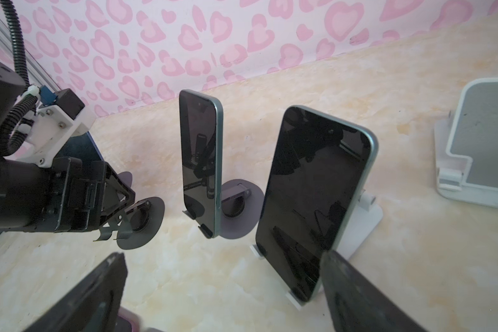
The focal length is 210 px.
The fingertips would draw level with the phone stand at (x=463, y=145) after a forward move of 10.7 cm.
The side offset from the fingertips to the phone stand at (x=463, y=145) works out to 22.2 cm right.
